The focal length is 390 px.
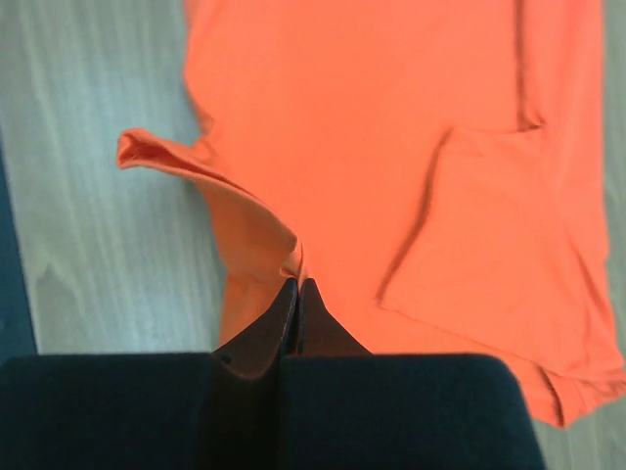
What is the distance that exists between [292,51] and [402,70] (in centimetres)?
8.6

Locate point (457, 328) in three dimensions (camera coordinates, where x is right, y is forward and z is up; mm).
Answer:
(115, 313, -73)

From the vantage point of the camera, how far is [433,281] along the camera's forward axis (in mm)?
308

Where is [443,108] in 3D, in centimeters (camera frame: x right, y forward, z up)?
(10.2, 30.5, 10.3)

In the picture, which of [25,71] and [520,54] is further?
[520,54]

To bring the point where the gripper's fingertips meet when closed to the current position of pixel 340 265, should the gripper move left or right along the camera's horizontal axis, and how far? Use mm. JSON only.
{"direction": "right", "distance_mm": 25}

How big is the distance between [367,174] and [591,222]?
0.205m

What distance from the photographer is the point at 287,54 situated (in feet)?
0.909

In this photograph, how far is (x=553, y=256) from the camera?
32.3 cm

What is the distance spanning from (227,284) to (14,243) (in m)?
0.142

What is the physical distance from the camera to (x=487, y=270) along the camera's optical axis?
315 millimetres

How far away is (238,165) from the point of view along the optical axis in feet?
0.899

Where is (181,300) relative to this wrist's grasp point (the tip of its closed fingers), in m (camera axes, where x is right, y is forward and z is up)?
(-0.089, 0.122, -0.024)

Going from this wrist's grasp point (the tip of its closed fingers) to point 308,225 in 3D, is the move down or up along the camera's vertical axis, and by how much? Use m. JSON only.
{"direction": "up", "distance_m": 0.028}

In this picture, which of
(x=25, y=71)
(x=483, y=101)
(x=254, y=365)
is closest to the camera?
(x=254, y=365)

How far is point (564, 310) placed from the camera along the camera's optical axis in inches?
12.84

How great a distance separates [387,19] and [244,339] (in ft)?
0.941

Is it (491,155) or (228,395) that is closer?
(228,395)

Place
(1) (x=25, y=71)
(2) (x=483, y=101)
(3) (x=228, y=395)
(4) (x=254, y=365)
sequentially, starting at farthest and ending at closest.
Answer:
(2) (x=483, y=101) > (1) (x=25, y=71) > (4) (x=254, y=365) > (3) (x=228, y=395)

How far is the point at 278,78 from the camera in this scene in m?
0.277

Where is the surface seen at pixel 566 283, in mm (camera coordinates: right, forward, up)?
(214, 325, -39)

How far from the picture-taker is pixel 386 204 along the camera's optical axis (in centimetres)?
29.9

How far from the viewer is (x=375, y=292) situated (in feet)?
0.989

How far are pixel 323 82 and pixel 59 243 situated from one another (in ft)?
0.700

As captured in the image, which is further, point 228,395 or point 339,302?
point 339,302

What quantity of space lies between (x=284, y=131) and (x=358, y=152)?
58mm

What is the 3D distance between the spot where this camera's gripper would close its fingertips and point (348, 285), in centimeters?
15.2
